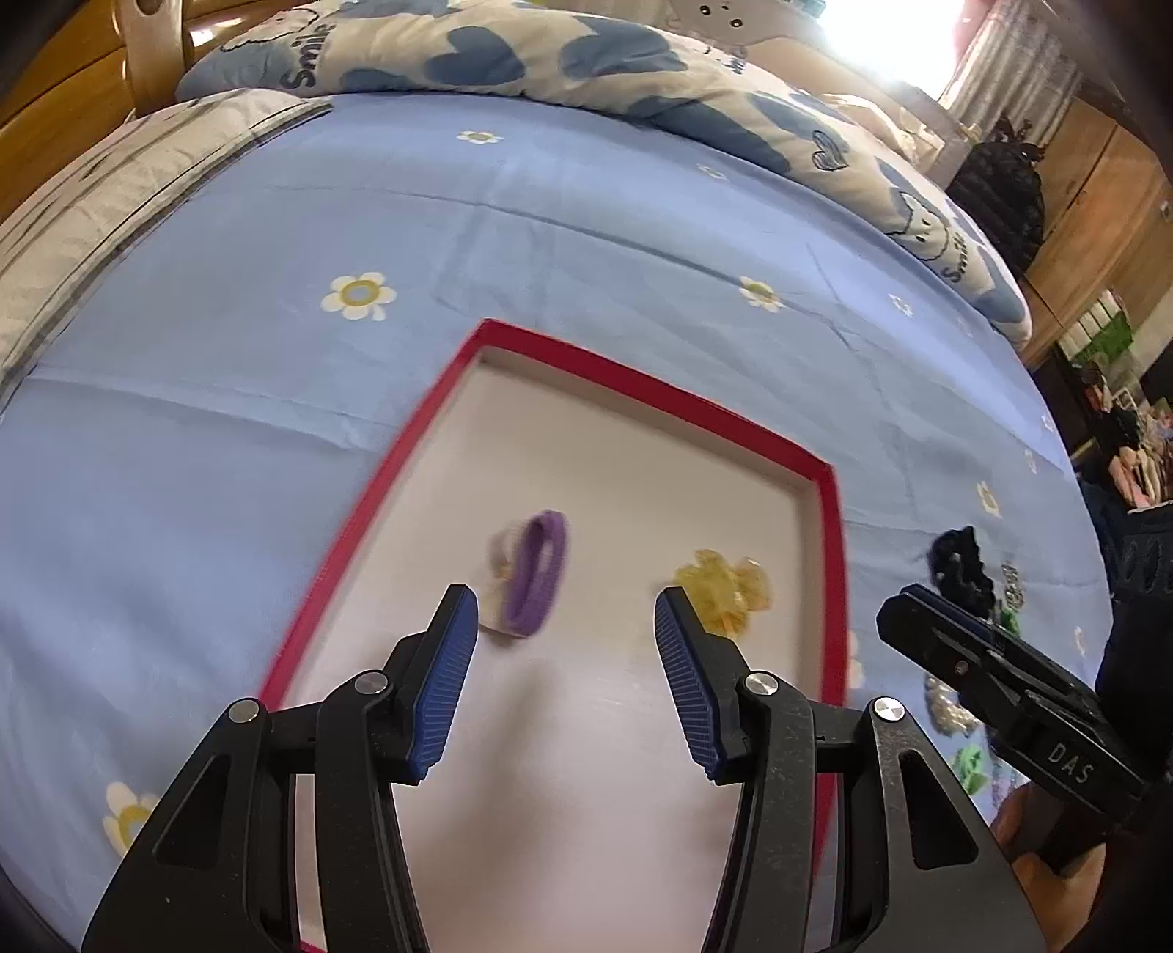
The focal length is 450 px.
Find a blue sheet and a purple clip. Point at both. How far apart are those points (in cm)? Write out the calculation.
Blue sheet: at (189, 445), depth ≈ 16.4 cm
Purple clip: at (539, 557), depth ≈ 17.1 cm
Offset across the image ≈ 18.0 cm
Depth offset = 17.1 - 16.4 = 0.7 cm
Straight-line distance = √(offset across the image² + depth offset²) = √(18.0² + 0.7²) = 18.0 cm
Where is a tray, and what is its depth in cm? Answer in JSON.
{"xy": [568, 825], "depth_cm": 13.1}
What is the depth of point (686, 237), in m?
0.364
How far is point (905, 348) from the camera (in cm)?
39.8
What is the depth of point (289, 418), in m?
0.187
